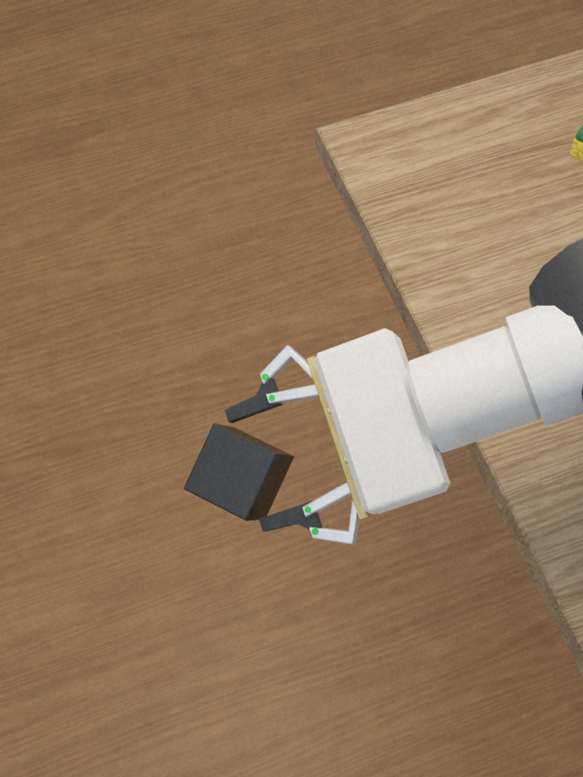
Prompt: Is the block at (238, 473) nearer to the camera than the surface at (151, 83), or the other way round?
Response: The block at (238, 473).

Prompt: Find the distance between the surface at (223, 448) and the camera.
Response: 0.76 metres.

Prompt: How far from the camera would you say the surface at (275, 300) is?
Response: 1.94 metres.

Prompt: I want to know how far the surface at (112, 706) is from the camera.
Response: 1.62 metres.

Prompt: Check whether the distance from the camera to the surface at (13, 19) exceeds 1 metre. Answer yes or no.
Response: Yes.

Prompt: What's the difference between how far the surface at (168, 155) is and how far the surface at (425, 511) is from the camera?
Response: 0.32 metres.

